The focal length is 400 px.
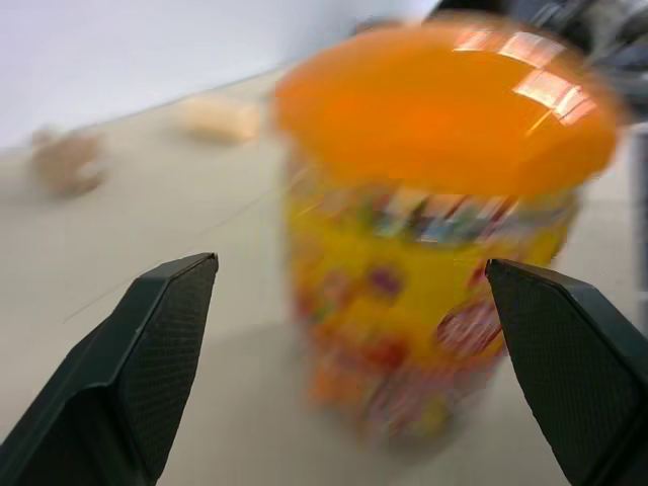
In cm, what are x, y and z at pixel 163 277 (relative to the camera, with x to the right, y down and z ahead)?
(-3.0, 0.6, 7.5)

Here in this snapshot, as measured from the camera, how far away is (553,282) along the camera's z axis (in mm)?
76

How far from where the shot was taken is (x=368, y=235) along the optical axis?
0.395 feet

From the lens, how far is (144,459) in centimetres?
6.3

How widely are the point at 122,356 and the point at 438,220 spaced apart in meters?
0.084

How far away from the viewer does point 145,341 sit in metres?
0.063

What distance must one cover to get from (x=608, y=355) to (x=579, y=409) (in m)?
0.012

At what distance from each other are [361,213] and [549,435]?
0.231ft

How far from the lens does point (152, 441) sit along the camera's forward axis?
0.214ft

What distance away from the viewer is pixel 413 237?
115 mm

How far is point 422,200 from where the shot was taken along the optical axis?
4.27 inches

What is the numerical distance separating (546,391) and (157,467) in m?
0.072

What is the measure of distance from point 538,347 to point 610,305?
0.016 metres

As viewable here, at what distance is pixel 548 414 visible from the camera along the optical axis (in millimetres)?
75

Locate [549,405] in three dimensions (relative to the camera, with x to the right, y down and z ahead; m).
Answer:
(0.043, 0.030, 0.075)

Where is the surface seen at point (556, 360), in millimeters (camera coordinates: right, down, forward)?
(43, 21, 72)

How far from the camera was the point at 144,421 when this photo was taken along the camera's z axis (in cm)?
6.3
